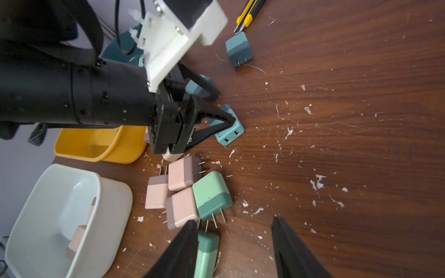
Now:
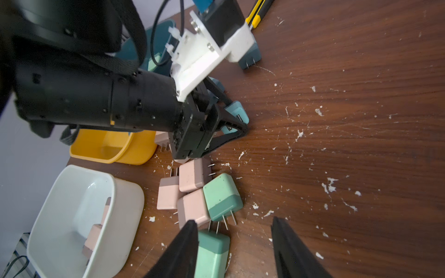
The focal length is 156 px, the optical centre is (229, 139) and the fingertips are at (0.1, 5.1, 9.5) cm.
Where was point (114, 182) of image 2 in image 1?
[100, 181]
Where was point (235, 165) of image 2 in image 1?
[225, 163]
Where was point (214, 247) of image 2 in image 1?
[203, 246]
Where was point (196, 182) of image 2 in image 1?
[185, 180]
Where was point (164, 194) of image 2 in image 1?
[152, 193]
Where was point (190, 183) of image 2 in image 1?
[180, 181]
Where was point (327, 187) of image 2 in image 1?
[316, 183]
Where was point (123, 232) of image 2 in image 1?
[109, 232]
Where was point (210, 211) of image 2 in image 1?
[199, 209]
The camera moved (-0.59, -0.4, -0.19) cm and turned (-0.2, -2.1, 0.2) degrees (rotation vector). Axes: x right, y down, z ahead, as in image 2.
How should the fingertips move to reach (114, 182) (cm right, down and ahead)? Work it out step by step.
Match in image 1: (100, 181)
Lens distortion: small
With the camera's turn undone = (100, 181) rotated by (0.2, 2.1, -0.2) degrees = (110, 180)
Disparity in x = 110 - 114 = -4 px, too small to triangulate
Estimated depth ≈ 25.3 cm
Right of the camera ≈ -18.8 cm
Down from the camera ≈ 6.4 cm
From the fingertips = (right, down, depth) - fingertips = (-18.8, 6.4, 25.3) - (0.1, 5.1, 9.5) = (-18.9, 1.3, 15.8) cm
Between the fingers? no
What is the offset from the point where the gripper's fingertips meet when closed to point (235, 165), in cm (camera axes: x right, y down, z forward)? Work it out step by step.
Match in image 1: (225, 163)
Lens distortion: small
With the camera's turn undone = (225, 163) rotated by (0.2, 2.1, -0.2) degrees = (231, 162)
Disparity in x = 231 - 235 = -4 px, too small to triangulate
Estimated depth ≈ 24.8 cm
Right of the camera ≈ 0.9 cm
Down from the camera ≈ 3.8 cm
From the fingertips = (right, down, depth) - fingertips = (0.9, 3.8, 24.8) - (0.1, 5.1, 9.5) = (0.8, -1.3, 15.3) cm
Between the fingers? no
